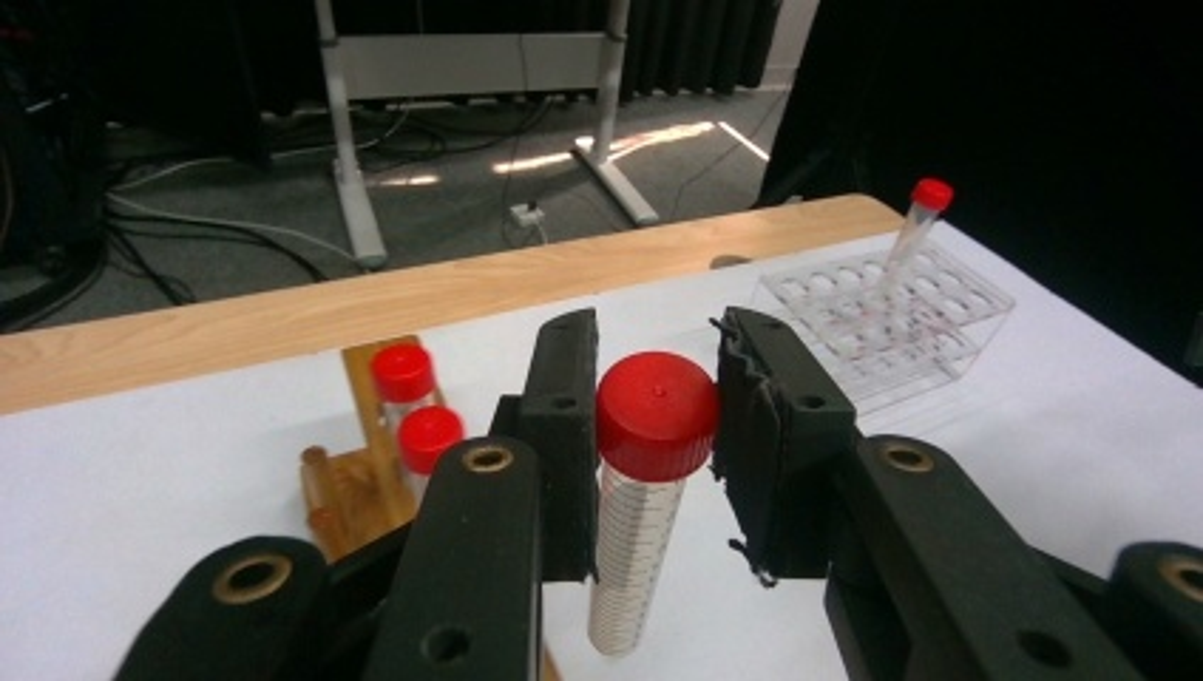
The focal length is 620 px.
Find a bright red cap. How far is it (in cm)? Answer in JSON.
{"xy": [404, 370], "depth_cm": 20.6}
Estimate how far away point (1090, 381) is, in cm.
46.4
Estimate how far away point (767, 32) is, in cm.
248.1
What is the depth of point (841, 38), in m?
1.39
